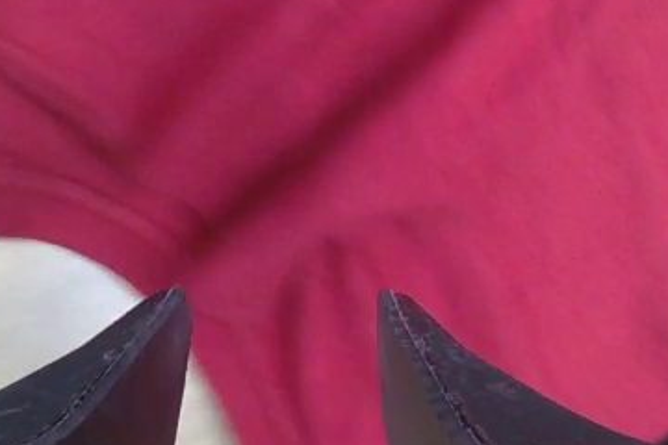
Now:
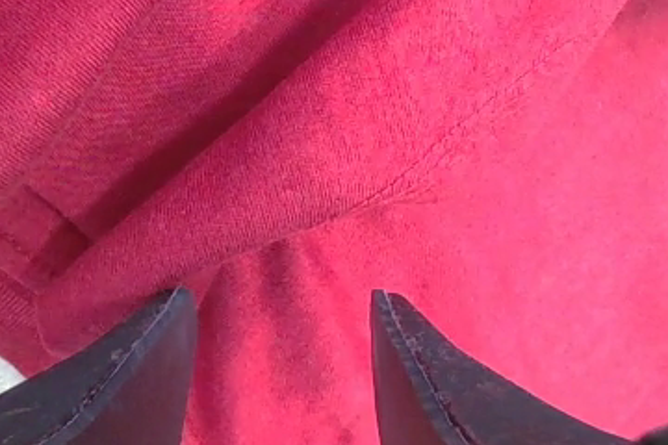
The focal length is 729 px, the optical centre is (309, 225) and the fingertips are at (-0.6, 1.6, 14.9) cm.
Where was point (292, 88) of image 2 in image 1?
[338, 133]
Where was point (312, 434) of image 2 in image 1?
[361, 394]
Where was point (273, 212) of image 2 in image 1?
[331, 220]
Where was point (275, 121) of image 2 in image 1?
[331, 158]
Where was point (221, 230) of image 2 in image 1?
[297, 230]
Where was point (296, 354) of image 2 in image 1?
[348, 328]
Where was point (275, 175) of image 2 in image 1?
[333, 195]
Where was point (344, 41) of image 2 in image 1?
[371, 105]
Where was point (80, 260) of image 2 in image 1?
[208, 246]
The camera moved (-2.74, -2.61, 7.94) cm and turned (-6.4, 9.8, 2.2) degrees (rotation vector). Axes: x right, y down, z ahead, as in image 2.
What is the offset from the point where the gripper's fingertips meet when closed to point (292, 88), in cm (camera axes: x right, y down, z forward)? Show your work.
Same point in image 1: (338, 133)
Lens distortion: small
Corrected for the turn = (338, 133) rotated by (6.4, -9.8, -2.2) degrees = (207, 49)
Parallax in x = 207 − 292 = -85 px
Pixels from centre = 207 − 309 = -102 px
Depth = (focal length × move right − pixels from centre × move ahead) / parallax = (729 × (-2.74) − (-102) × 7.94) / (-85) = (-1997.46 − (-809.88)) / (-85) = -1187.58 / (-85) = 14.0 cm
Right of the camera = (x − centre x) × depth / focal length = (292 − 309) × 14.0 / 729 = -0.3 cm
Down from the camera = (y − centre y) × depth / focal length = (88 − 225) × 14.0 / 729 = -2.6 cm
From the fingertips = (right, down, depth) − fingertips = (-0.3, -2.6, 14.0) − (-0.6, 1.6, 14.9) = (0.3, -4.2, -0.9) cm
Would the fingertips close on that exact spot? no
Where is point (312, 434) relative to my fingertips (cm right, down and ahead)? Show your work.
Same point in image 1: (361, 394)
Lens distortion: small
Corrected for the turn = (361, 394) rotated by (6.4, -9.8, -2.2) degrees = (241, 310)
Parallax in y = 310 − 434 = -124 px
Pixels from centre = 310 − 225 = 85 px
Depth = (focal length × move down − pixels from centre × move ahead) / parallax = (729 × (-2.61) − 85 × 7.94) / (-124) = (-1902.69 − 674.9) / (-124) = -2577.59 / (-124) = 20.8 cm
Right of the camera = (x − centre x) × depth / focal length = (312 − 309) × 20.8 / 729 = 0.1 cm
Down from the camera = (y − centre y) × depth / focal length = (434 − 225) × 20.8 / 729 = 6.0 cm
From the fingertips = (right, down, depth) − fingertips = (0.1, 6.0, 20.8) − (-0.6, 1.6, 14.9) = (0.7, 4.4, 5.9) cm
Would the fingertips close on that exact spot? no
